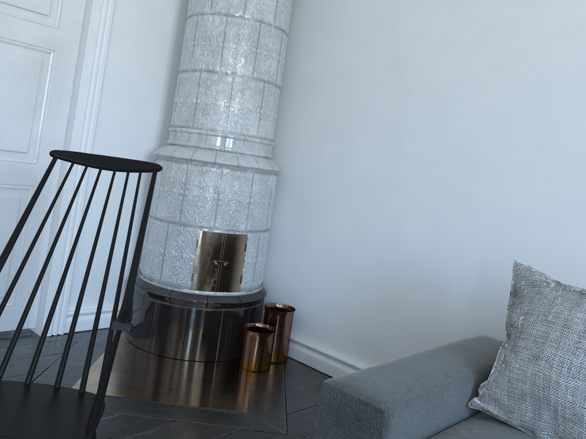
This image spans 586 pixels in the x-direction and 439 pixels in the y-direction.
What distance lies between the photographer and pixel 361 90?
9.66 ft

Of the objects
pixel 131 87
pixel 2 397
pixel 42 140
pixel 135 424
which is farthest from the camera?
pixel 131 87

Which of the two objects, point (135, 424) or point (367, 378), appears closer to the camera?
point (367, 378)

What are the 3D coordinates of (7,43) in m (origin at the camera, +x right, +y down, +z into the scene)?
(-1.41, -0.87, 2.65)

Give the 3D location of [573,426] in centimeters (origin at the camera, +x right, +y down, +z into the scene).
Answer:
(75, 55, 157)

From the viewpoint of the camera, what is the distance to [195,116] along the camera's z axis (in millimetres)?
2933

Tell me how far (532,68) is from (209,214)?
1.70 meters

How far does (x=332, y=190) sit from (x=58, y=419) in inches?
76.3

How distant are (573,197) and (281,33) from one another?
1.73m

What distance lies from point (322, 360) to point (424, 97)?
148cm

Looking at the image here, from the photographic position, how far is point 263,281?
3.41 m

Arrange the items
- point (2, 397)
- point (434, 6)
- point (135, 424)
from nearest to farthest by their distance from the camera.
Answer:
point (2, 397), point (135, 424), point (434, 6)

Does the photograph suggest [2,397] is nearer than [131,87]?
Yes

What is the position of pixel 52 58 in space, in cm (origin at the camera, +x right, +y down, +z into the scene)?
(-126, -84, 281)

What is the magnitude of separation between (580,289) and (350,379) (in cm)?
82

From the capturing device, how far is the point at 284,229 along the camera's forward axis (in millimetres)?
3302

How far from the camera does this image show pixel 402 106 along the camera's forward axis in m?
2.77

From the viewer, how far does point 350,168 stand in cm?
298

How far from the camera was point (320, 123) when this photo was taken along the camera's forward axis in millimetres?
3138

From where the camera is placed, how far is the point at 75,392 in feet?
5.46

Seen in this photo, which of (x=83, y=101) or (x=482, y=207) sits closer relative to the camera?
(x=482, y=207)

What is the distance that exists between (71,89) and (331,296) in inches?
70.3

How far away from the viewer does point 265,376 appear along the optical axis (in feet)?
9.49
